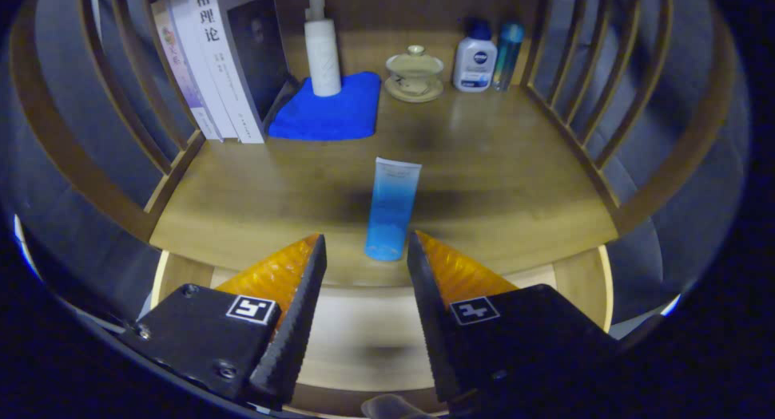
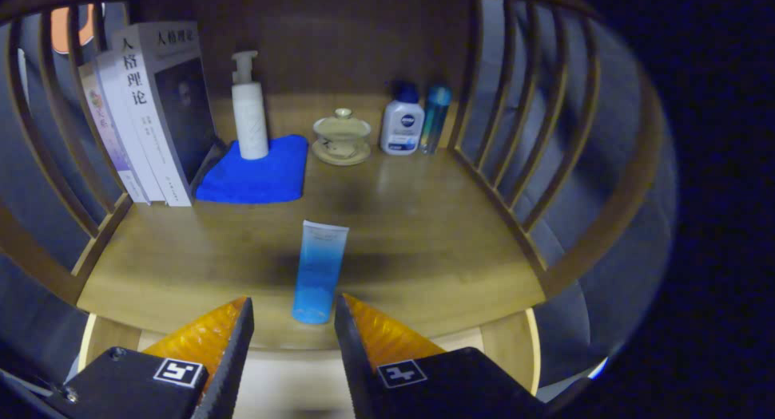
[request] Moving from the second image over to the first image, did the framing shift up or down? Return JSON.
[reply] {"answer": "down"}
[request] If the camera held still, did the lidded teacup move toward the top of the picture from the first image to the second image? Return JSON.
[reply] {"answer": "no"}
